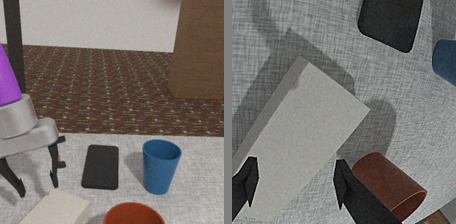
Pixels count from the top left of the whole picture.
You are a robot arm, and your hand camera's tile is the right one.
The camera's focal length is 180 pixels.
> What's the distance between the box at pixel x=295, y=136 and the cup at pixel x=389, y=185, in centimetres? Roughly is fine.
12 cm
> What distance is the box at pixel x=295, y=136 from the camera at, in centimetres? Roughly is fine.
15 cm
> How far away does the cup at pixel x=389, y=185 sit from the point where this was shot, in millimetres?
194 mm
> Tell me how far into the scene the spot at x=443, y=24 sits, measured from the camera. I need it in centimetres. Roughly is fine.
22 cm
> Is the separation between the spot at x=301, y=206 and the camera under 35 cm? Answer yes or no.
yes
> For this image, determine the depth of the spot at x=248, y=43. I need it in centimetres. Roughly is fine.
12 cm
